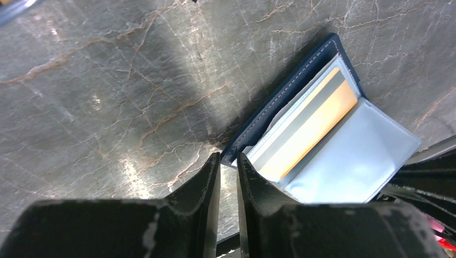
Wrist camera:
**How far away from the fingertips is the card holder seen at column 252, row 131 (centimeters)?**
2.5 centimeters

